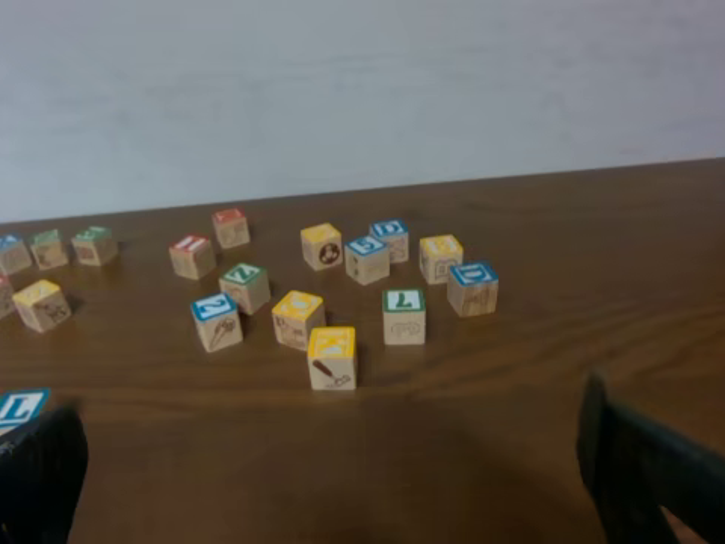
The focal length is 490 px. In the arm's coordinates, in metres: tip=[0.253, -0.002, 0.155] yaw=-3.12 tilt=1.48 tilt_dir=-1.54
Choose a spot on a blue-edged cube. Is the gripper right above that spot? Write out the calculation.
Blue-edged cube: at (472, 281)
Going straight down, the gripper lands: below the image
Offset right in the image ≈ 0.099 m
Offset up in the image ≈ 0.257 m
Image right, in the arm's axes = (cos(yaw), sin(yaw)) = (cos(-3.12), sin(-3.12)) = (-1.000, -0.022)
Image up, in the arm's axes = (-sin(yaw), cos(yaw)) = (0.022, -1.000)
Move = offset right · image right + offset up · image up = 0.099 · (-1.000, -0.022) + 0.257 · (0.022, -1.000) = (-0.093, -0.259) m
New position = tip + move = (0.253, -0.002) + (-0.093, -0.259) = (0.160, -0.261) m
Length of the move = √((-0.093)² + (-0.259)²) = 0.275 m
Lined up (within 0.02 m)? 0.275 ≥ 0.02, so no
